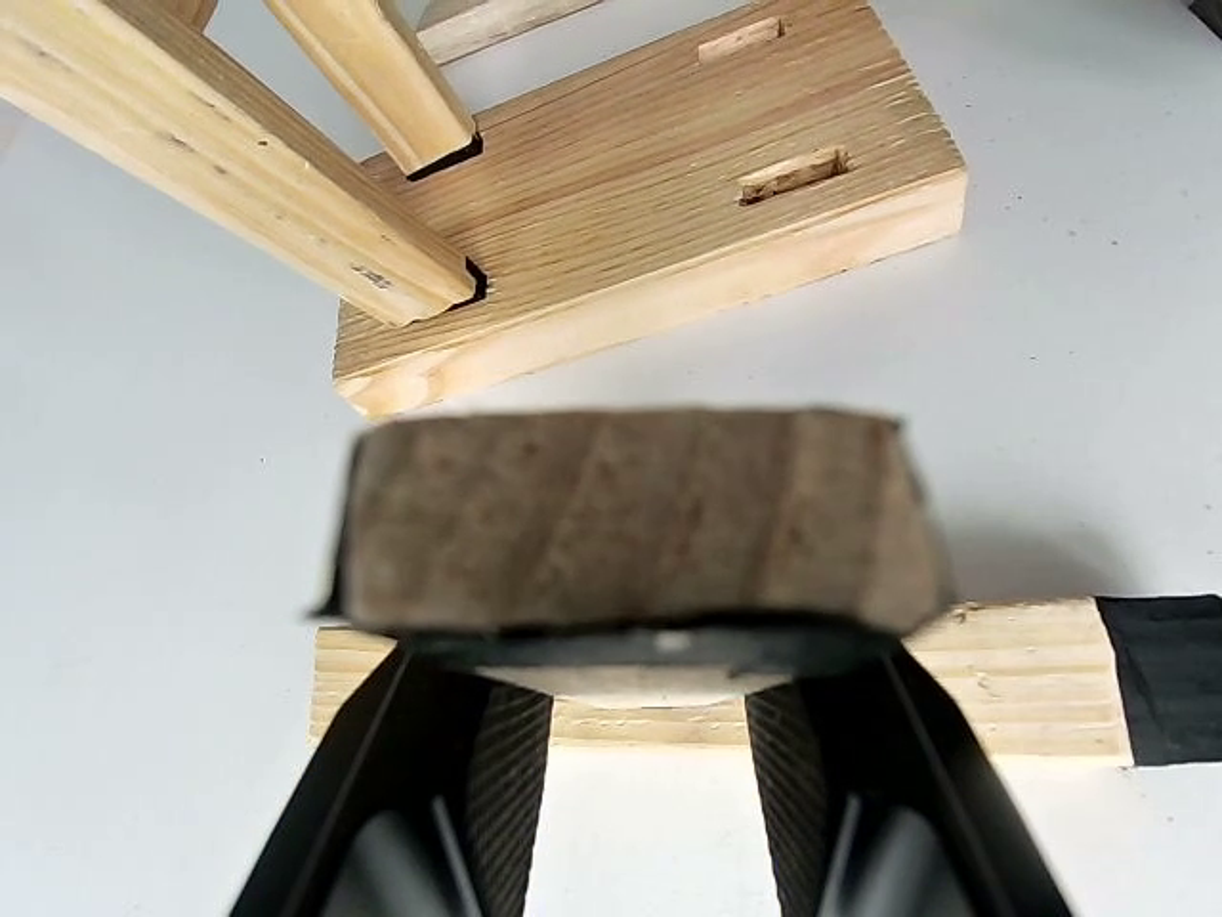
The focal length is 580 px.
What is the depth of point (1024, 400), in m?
0.17
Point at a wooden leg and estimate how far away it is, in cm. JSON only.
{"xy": [111, 71], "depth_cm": 12.4}
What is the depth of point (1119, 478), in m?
0.15
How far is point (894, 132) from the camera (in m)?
0.19
